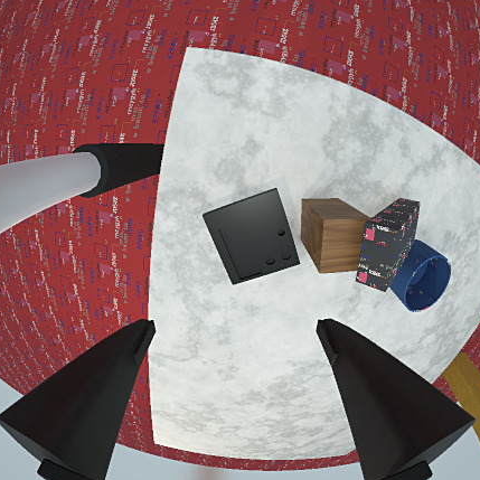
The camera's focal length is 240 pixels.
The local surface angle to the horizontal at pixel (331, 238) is 0 deg.
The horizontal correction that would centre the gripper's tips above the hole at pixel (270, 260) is 10.5 cm.
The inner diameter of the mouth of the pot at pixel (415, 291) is 10.6 cm.
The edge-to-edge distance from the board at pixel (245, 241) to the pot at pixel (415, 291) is 17.7 cm.
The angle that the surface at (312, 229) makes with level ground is 90 deg.
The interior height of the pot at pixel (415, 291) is 6.9 cm.
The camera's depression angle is 69 deg.
